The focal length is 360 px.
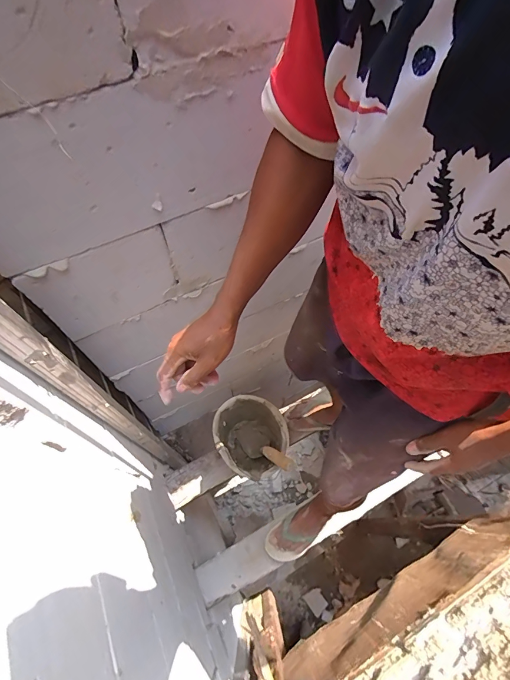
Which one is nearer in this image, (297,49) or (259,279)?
(297,49)

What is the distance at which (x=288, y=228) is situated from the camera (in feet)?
1.458

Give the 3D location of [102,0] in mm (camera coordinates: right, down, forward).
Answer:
(-140, -312, 330)

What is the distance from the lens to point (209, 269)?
71.3cm

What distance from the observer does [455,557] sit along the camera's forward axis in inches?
42.27

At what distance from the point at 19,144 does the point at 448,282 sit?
1.458 feet

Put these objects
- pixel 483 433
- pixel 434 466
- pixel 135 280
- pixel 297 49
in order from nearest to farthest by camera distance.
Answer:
pixel 297 49, pixel 483 433, pixel 434 466, pixel 135 280

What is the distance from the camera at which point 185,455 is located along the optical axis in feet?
5.951

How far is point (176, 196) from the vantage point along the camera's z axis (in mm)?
541

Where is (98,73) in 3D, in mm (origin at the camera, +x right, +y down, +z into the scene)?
(-163, -277, 375)

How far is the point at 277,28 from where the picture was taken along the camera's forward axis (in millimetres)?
420

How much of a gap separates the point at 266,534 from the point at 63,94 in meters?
1.194

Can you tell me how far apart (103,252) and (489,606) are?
3.503ft

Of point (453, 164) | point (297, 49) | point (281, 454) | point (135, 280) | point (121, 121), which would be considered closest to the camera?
point (453, 164)

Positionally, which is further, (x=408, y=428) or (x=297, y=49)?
(x=408, y=428)

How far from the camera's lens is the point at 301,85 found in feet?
1.065

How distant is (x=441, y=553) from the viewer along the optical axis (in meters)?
1.178

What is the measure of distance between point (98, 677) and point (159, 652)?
0.247m

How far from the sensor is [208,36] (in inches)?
15.39

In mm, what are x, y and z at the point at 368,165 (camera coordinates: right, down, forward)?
(81, -125, 258)

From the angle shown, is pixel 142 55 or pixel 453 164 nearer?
pixel 453 164

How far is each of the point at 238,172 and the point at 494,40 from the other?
44.1 centimetres

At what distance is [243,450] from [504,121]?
1192mm
